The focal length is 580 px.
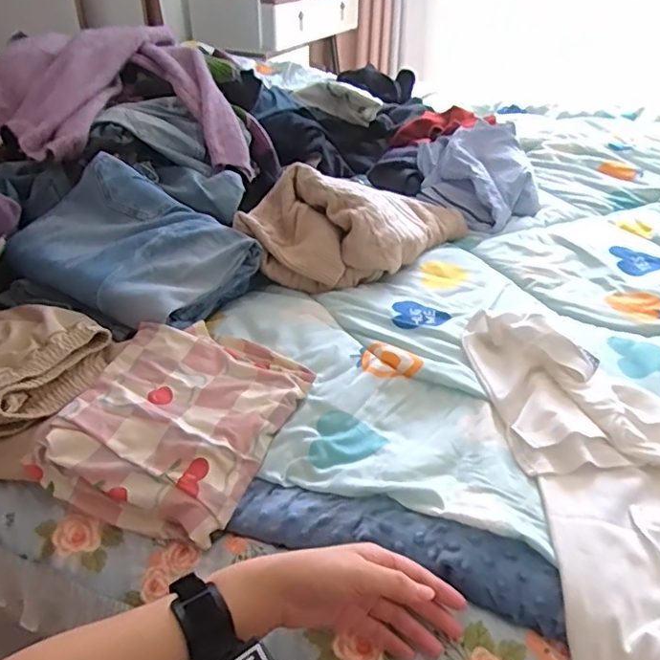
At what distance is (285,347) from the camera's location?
74.4 centimetres

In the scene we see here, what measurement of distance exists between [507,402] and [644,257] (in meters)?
0.479

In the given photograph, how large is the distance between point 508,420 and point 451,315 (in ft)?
0.740

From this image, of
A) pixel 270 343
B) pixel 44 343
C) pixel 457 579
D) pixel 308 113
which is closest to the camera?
pixel 457 579

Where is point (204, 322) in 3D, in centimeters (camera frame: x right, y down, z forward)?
(-16.8, -1.0, 76.3)

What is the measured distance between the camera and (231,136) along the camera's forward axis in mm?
1008

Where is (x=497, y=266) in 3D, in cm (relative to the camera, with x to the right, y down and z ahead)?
(27.4, -10.4, 94.6)

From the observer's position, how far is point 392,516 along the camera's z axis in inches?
21.34

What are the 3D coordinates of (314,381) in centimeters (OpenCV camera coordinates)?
(-1.9, 6.0, 67.0)

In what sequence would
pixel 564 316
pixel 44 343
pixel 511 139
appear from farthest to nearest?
pixel 511 139
pixel 564 316
pixel 44 343

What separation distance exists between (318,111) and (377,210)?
0.575 metres

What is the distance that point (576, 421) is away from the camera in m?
0.608

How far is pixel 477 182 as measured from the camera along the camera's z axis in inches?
42.08

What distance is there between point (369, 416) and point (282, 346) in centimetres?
15.4

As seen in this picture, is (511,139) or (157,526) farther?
(511,139)

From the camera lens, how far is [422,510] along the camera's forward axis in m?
0.549

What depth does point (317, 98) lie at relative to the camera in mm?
1403

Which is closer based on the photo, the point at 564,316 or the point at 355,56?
the point at 564,316

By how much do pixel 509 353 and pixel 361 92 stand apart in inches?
34.42

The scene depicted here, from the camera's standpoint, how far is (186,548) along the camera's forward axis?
55.4 centimetres

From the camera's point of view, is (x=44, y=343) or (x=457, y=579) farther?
(x=44, y=343)

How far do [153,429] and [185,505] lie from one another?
0.333ft

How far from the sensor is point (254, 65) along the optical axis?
1.743 metres
